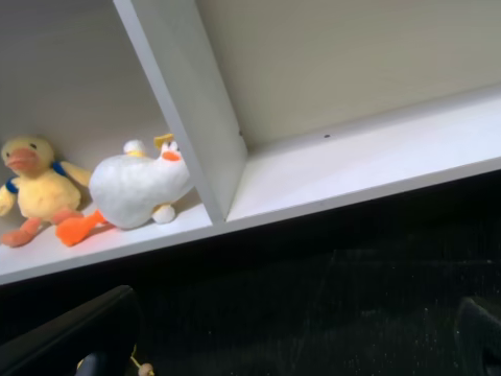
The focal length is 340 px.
Q: Camera view: the yellow duck at (x=43, y=189) left or right of the gripper?
A: left
Q: Which side of the fingers is the white divider at (x=163, y=22) on, and how far over?
A: left by 12.4 centimetres
Q: gripper pushed 20 centimetres where it points... still short of the yellow duck at (x=43, y=189)? (yes/no)
A: yes
